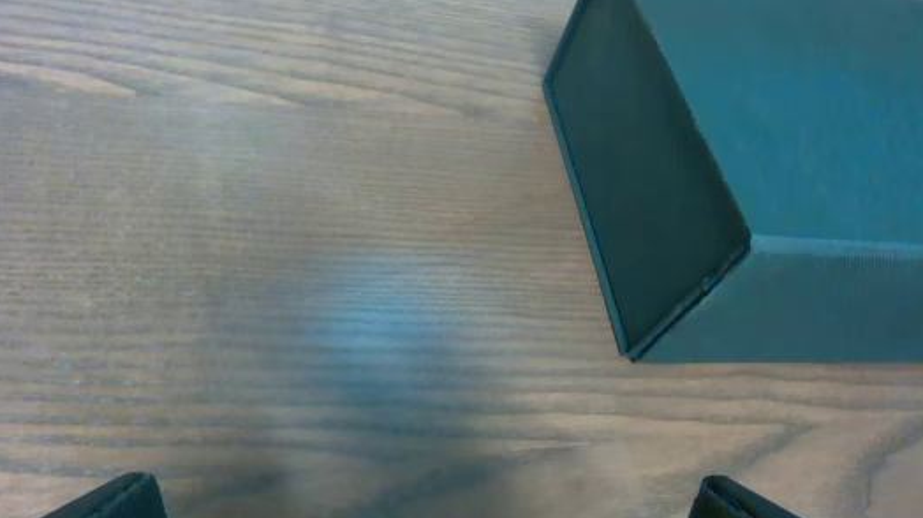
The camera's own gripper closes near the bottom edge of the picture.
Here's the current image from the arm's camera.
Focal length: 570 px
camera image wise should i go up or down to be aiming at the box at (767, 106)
up
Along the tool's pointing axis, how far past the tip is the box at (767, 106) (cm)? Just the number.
15.3
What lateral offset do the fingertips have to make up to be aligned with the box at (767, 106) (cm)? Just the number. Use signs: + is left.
-13.0
